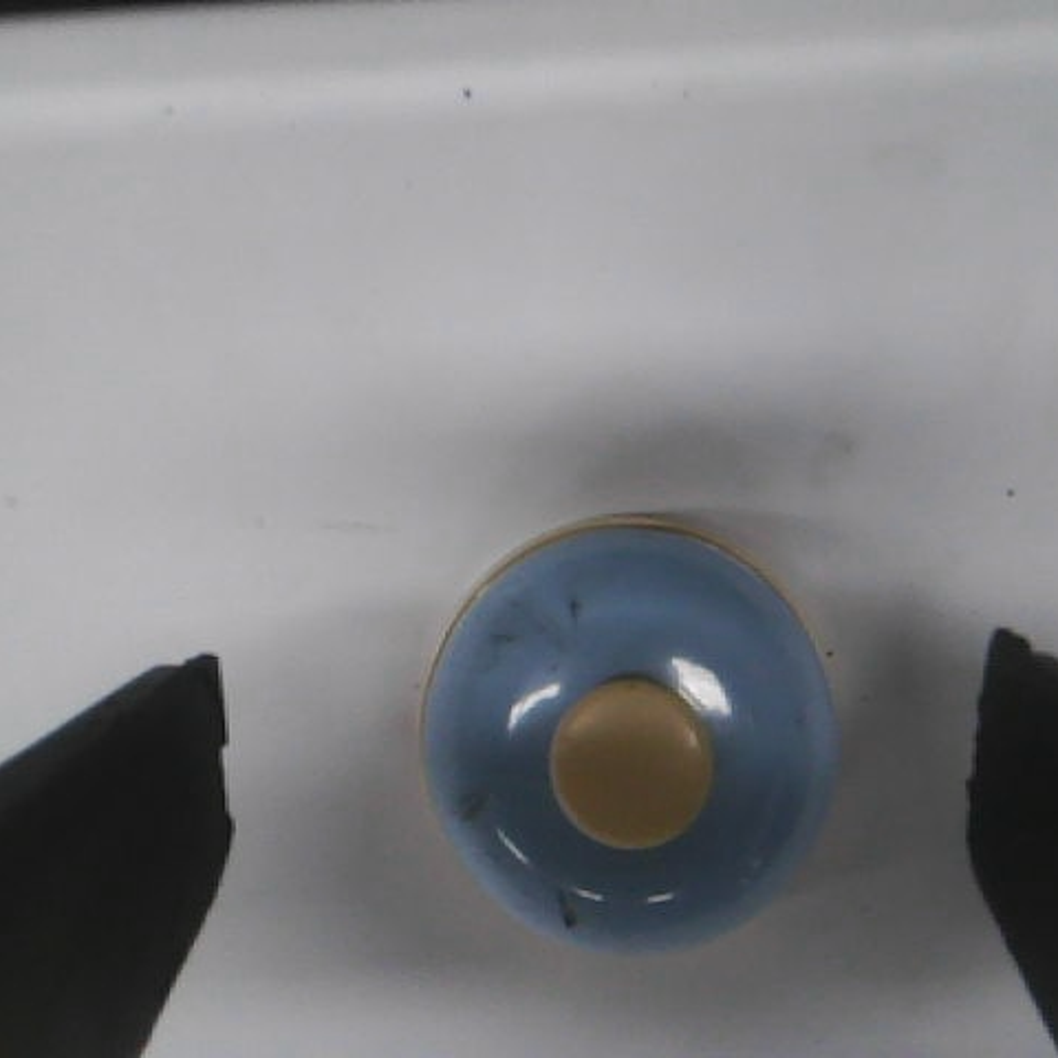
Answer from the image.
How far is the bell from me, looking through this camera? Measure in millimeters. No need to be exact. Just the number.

136

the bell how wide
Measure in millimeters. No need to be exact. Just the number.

56

